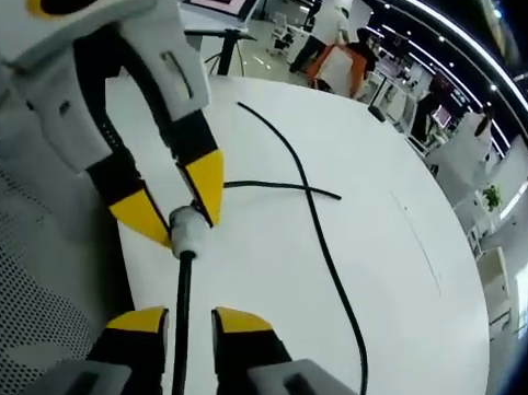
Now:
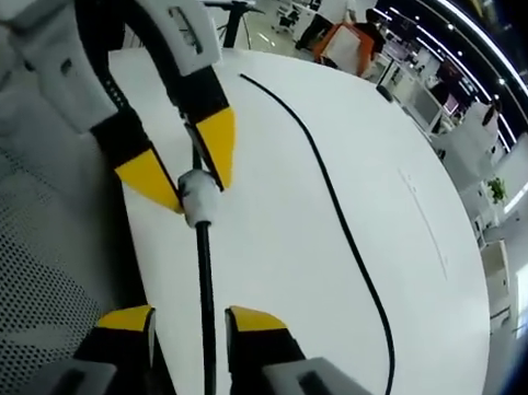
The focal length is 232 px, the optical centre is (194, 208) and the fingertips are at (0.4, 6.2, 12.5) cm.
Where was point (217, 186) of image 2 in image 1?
[206, 222]
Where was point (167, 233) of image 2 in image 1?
[155, 262]
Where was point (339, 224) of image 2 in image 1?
[320, 251]
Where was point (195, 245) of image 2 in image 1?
[177, 275]
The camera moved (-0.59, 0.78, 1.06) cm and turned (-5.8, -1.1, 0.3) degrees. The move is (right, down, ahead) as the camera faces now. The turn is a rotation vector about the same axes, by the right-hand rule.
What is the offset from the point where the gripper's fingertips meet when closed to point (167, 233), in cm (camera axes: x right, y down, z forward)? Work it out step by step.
Match in image 1: (155, 262)
Lens distortion: small
Corrected for the turn = (155, 262) rotated by (5.8, 1.1, -0.3) degrees = (160, 238)
Disparity in x = 160 − 167 = -7 px, too small to triangulate
Estimated depth ≈ 22.6 cm
Right of the camera = (x − centre x) × depth ÷ focal length = (167 − 194) × 22.6 ÷ 232 = -2.6 cm
Down from the camera = (y − centre y) × depth ÷ focal length = (233 − 208) × 22.6 ÷ 232 = 2.4 cm
Offset = (right, down, depth) − fingertips = (-2.6, 2.4, 22.6) − (0.4, 6.2, 12.5) = (-3.0, -3.8, 10.1) cm
Between the fingers? no
